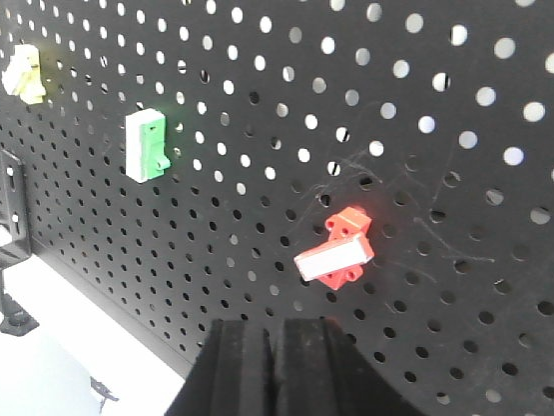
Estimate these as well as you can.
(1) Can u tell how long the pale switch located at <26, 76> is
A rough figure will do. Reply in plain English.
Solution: It's 4 cm long.
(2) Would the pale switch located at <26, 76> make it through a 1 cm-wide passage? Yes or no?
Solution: No
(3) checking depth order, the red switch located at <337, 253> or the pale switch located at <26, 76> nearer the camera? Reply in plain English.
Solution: The nearer one is the red switch.
